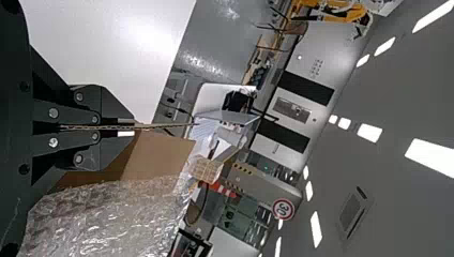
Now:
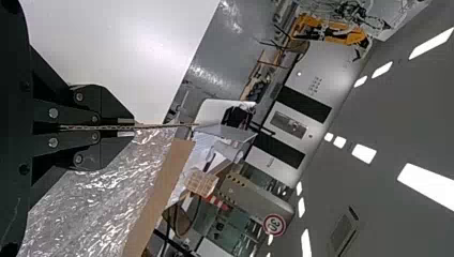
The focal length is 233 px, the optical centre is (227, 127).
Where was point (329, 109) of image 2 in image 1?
[331, 91]
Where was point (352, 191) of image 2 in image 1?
[359, 171]
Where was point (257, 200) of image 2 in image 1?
[265, 187]
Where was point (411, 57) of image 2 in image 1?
[415, 30]
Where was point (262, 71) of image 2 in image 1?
[262, 56]
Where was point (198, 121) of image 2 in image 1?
[198, 106]
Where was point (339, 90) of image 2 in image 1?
[341, 71]
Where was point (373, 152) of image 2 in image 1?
[378, 131]
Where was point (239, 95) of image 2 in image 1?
[239, 83]
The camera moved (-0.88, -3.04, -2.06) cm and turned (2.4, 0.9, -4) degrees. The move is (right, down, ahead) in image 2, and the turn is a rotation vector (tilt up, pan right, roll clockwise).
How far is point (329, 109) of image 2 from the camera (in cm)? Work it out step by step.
Match in image 1: (331, 91)
Lens distortion: small
Corrected for the turn = (331, 91) rotated by (-2.4, -0.9, 4) degrees = (328, 108)
Shift in x = 328 - 329 = -1 px, too small to triangulate
Estimated depth ≈ 968.6 cm
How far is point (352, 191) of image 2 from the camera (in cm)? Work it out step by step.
Match in image 1: (359, 171)
Lens distortion: small
Corrected for the turn = (359, 171) rotated by (-2.4, -0.9, 4) degrees = (352, 190)
Shift in y = 190 - 191 = -1 px, too small to triangulate
Estimated depth ≈ 444.3 cm
